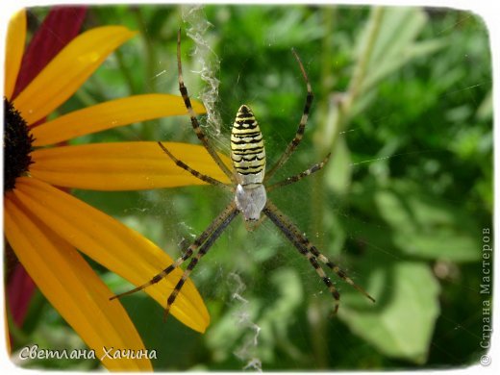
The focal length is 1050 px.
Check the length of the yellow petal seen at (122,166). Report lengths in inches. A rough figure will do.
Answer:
1
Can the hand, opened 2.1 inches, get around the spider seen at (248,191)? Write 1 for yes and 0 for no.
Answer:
1
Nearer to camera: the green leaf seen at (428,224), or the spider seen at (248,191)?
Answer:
spider
